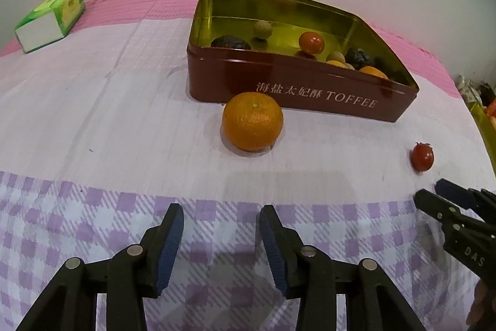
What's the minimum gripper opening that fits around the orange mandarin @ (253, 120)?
40 mm

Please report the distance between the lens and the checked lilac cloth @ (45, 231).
104 mm

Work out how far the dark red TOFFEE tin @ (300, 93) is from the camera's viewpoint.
158 mm

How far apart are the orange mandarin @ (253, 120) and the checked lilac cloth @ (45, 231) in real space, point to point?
160 mm

